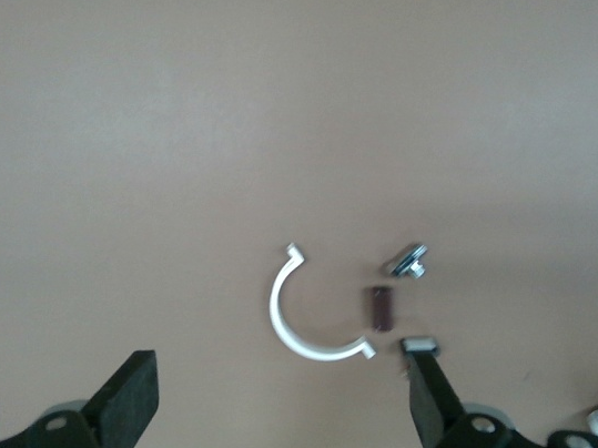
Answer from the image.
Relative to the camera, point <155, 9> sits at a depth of 22.7 inches.
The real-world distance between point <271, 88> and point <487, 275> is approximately 16.2 inches.
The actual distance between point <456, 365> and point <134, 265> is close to 19.7 inches.
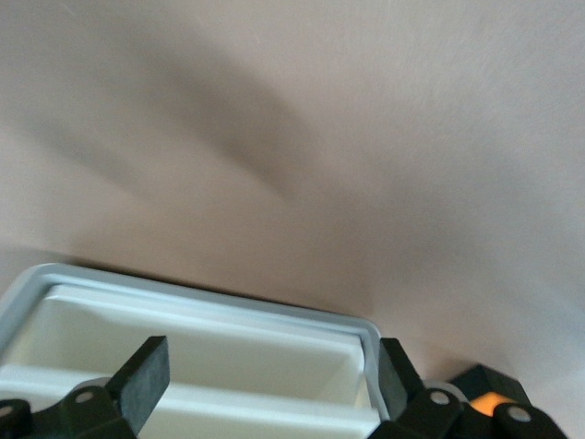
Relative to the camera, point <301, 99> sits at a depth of 7.9 inches.
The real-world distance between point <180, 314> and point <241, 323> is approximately 1.9 inches.
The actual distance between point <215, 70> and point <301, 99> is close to 1.9 inches.
